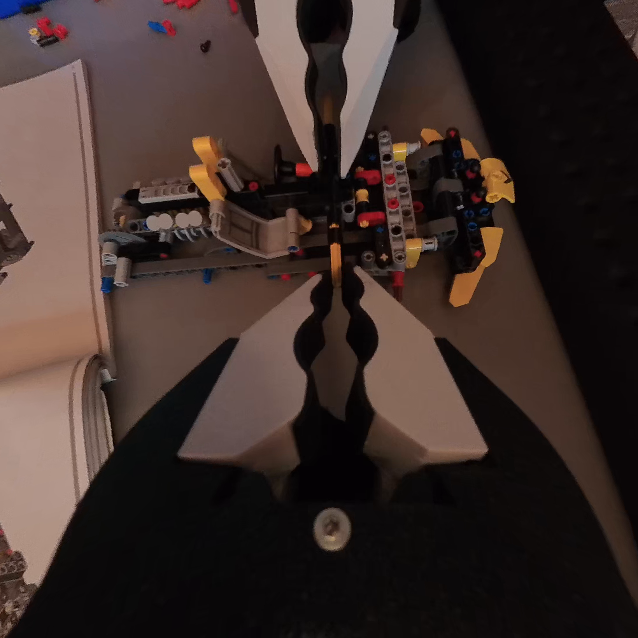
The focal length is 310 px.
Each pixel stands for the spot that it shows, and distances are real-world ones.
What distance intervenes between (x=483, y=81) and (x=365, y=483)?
25.8 cm

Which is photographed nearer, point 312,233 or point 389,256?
point 389,256

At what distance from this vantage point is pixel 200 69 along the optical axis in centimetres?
25.2

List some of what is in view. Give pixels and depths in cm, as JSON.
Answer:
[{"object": "lego model", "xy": [307, 216], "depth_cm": 18.1}, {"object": "thin yellow-and-black rod", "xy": [333, 220], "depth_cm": 15.5}, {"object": "desk", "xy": [158, 99], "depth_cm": 24.8}]

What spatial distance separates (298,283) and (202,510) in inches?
5.71

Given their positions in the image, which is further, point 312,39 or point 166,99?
point 166,99

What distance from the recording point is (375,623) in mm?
41

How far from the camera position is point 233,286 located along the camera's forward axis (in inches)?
7.71

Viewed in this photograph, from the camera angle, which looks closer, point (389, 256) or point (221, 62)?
point (389, 256)

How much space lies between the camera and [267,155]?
0.220 meters

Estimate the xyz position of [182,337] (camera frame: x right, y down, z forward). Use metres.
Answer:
(-0.080, 0.010, 0.191)

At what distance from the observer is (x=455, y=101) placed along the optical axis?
212 millimetres

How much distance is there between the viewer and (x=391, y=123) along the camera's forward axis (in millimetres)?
214

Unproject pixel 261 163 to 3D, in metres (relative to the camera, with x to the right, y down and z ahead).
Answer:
(-0.040, -0.110, 0.219)

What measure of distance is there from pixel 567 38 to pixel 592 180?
110mm

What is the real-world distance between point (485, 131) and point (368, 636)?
0.255 meters

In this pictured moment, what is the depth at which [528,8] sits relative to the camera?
0.655 feet

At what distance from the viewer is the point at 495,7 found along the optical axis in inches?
8.04
